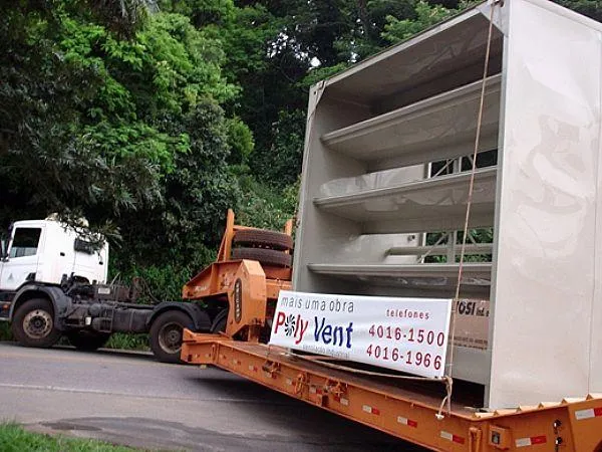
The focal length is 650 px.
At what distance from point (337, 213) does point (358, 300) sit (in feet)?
7.31

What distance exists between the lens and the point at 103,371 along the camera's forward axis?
34.7ft

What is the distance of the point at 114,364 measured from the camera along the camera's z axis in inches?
456

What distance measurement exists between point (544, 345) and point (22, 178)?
419cm

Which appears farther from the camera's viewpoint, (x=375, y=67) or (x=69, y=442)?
(x=375, y=67)

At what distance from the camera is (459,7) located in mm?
20766

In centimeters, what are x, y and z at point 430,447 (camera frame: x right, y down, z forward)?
(96, 163, 482)

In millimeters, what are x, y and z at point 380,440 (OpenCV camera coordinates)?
(884, 2374, 7258)

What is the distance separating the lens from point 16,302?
43.7 feet

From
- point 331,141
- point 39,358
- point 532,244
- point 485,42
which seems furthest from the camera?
point 39,358

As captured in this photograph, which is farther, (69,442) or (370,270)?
(370,270)

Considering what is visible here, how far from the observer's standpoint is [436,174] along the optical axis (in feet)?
26.8

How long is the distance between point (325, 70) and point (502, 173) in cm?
2088

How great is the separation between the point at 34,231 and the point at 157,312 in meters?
3.39

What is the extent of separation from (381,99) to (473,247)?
2174 millimetres

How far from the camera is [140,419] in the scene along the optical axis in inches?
283

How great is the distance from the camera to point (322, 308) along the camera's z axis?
20.7 ft

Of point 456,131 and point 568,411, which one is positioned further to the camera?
point 456,131

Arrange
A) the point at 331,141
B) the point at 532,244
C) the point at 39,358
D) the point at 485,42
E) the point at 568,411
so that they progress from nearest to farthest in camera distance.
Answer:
the point at 568,411
the point at 532,244
the point at 485,42
the point at 331,141
the point at 39,358

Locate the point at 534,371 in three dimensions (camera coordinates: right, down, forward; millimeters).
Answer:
(1657, 1030, 4652)

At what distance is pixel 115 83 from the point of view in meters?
16.5

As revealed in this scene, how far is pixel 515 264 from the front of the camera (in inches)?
183

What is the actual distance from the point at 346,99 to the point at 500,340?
13.7 feet
